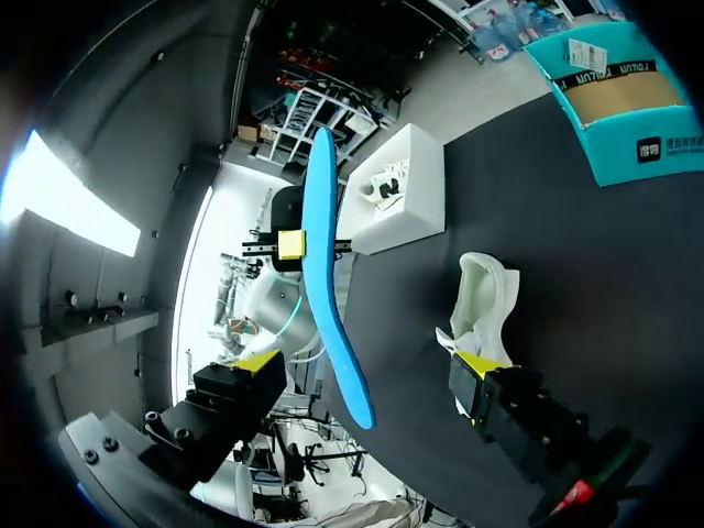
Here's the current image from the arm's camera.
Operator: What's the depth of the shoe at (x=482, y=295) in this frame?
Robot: Looking through the camera, the shoe at (x=482, y=295) is about 38.5cm away.
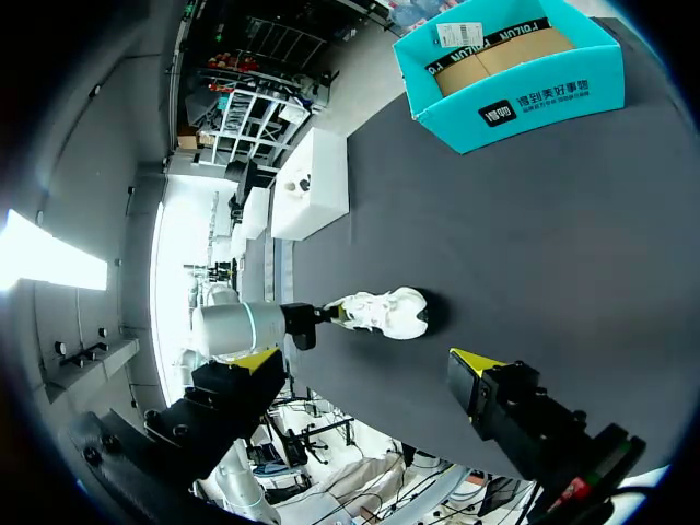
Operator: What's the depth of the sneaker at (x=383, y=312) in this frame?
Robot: Looking through the camera, the sneaker at (x=383, y=312) is about 44.5cm away.
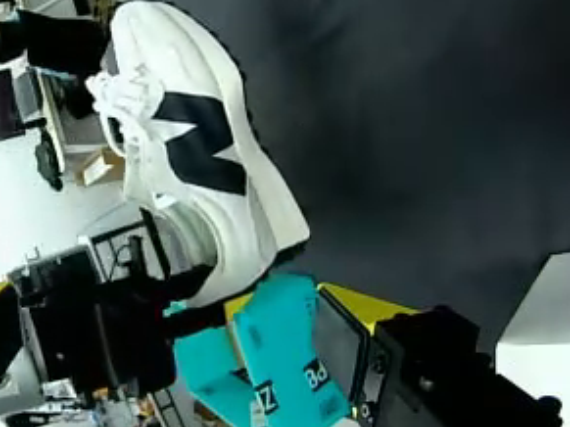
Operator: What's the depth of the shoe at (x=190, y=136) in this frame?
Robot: Looking through the camera, the shoe at (x=190, y=136) is about 33.3cm away.
